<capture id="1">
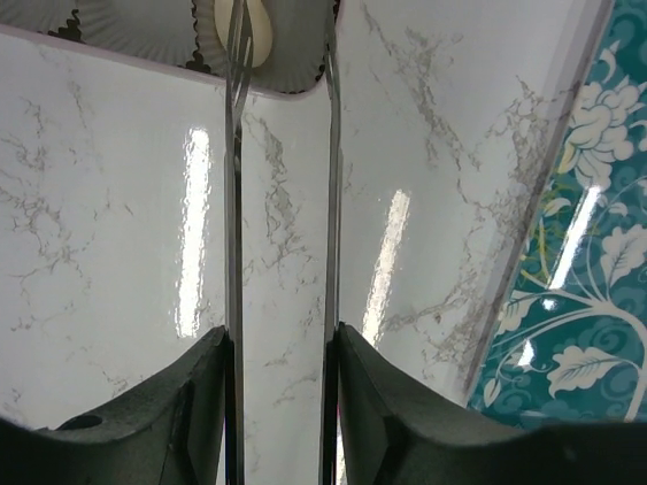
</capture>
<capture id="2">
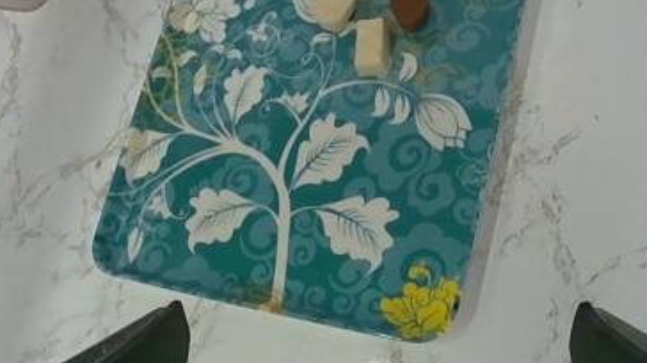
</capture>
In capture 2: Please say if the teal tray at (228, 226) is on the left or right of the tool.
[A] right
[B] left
B
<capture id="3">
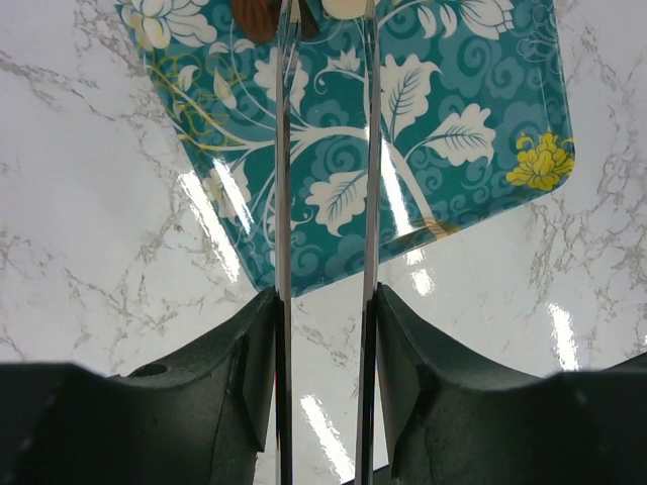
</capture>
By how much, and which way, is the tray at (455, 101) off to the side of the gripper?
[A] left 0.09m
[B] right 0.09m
B
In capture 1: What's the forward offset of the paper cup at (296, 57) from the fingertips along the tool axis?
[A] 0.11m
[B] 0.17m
B
